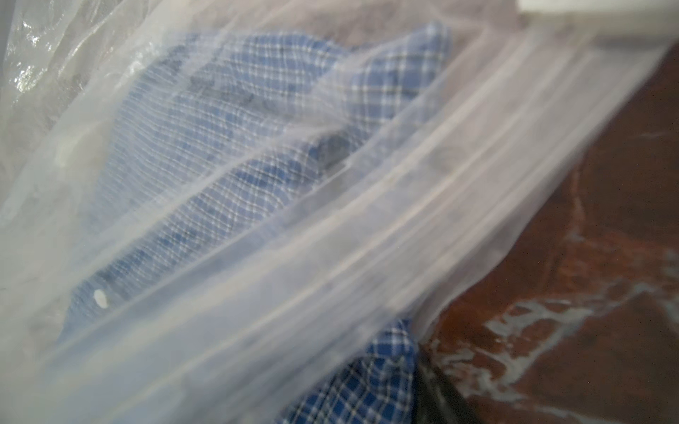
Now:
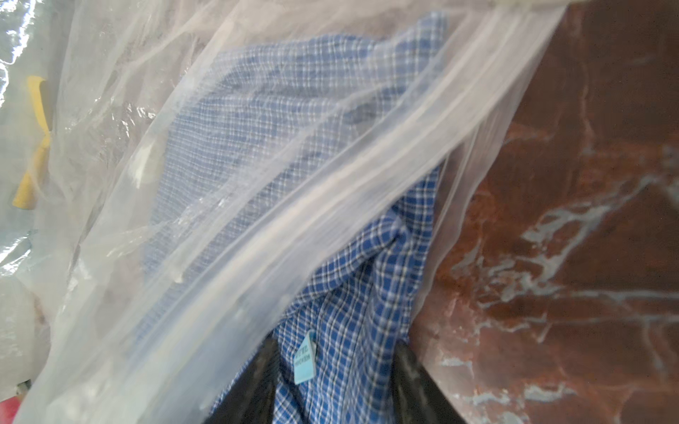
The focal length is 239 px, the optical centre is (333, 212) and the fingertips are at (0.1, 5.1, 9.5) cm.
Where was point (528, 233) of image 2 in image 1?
[493, 323]
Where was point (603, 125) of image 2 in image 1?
[596, 208]
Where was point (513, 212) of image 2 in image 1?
[478, 294]
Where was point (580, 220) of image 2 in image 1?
[555, 320]
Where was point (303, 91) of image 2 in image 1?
[253, 100]
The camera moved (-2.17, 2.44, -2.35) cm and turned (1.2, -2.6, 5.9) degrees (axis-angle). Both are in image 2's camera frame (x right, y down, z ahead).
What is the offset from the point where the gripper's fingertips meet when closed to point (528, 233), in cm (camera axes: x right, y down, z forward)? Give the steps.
Match in image 1: (493, 323)
Lens distortion: small
With the camera's turn undone = (493, 323) rotated by (-1.2, 2.6, -5.9) degrees = (522, 315)
Shift in y = 315 - 233 = 82 px
Pixels from centre = 315 - 212 = 103 px
Depth = (focal length * move down - pixels from centre * move ahead) / shift = (239 * 2.44 - 103 * (-2.35)) / 82 = (583.16 - (-242.05)) / 82 = 825.21 / 82 = 10.1 cm
Right of the camera = (x - centre x) * depth / focal length = (528 - 333) * 10.1 / 239 = 8.2 cm
Down from the camera = (y - centre y) * depth / focal length = (233 - 212) * 10.1 / 239 = 0.9 cm
From the fingertips = (right, down, depth) - fingertips = (8.2, 0.9, 10.1) - (0.1, 5.1, 9.5) = (8.1, -4.2, 0.6) cm
Between the fingers? no
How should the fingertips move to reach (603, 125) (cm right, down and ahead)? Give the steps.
Match in image 1: (596, 208)
Lens distortion: small, but non-square pixels can throw off triangulation
Depth by eye: about 9.6 cm
Right of the camera: about 11.0 cm
Down from the camera: about -3.3 cm
From the fingertips = (right, down, depth) - fingertips = (11.0, -3.3, 9.6) - (0.1, 5.1, 9.5) = (10.9, -8.4, 0.1) cm
Between the fingers? no
